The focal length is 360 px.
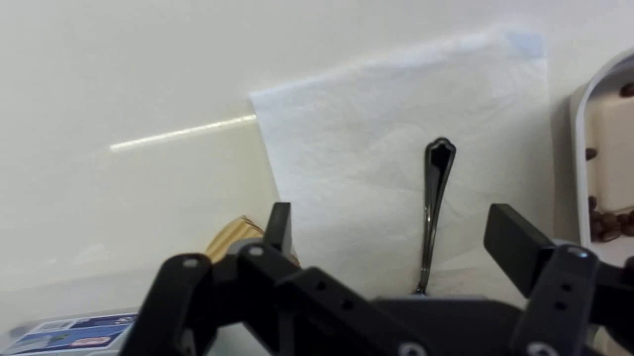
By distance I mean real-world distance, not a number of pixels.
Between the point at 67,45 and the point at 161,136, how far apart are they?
0.259 feet

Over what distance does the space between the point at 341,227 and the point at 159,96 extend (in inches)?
5.99

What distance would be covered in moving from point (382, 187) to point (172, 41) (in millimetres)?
166

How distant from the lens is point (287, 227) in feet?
0.45

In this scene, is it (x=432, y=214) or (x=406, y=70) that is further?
(x=432, y=214)

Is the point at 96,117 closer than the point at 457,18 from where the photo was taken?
No

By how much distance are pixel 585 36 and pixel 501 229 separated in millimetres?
151

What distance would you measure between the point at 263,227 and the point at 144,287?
113 millimetres

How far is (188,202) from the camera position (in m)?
0.26

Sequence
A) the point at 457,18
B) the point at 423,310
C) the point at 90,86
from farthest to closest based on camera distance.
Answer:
the point at 90,86 → the point at 457,18 → the point at 423,310

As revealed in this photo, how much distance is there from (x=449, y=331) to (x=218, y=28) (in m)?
0.21

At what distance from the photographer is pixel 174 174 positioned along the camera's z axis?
0.26 metres

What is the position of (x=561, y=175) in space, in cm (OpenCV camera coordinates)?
(16.3, -0.3, 24.4)

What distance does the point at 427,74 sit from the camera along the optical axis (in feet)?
0.74

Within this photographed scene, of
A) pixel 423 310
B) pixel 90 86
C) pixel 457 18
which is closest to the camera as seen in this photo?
pixel 423 310

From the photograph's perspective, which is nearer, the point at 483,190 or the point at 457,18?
the point at 457,18

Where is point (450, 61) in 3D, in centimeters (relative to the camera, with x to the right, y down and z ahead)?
(8.0, -7.3, 22.2)

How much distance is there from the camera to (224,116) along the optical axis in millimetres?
241

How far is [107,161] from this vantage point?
255mm

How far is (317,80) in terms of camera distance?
23.0 centimetres

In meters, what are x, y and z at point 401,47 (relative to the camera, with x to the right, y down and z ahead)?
(0.051, -0.080, 0.221)

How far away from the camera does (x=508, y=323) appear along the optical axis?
0.09 meters

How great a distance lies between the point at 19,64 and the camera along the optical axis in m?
0.24
